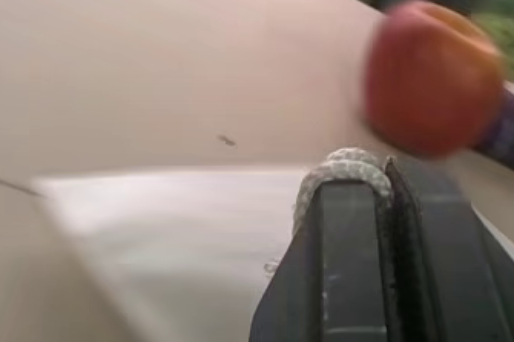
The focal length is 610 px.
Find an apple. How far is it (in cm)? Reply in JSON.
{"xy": [434, 68], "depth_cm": 32.0}
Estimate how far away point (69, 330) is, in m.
0.144
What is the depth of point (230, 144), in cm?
25.1
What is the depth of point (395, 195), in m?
0.085
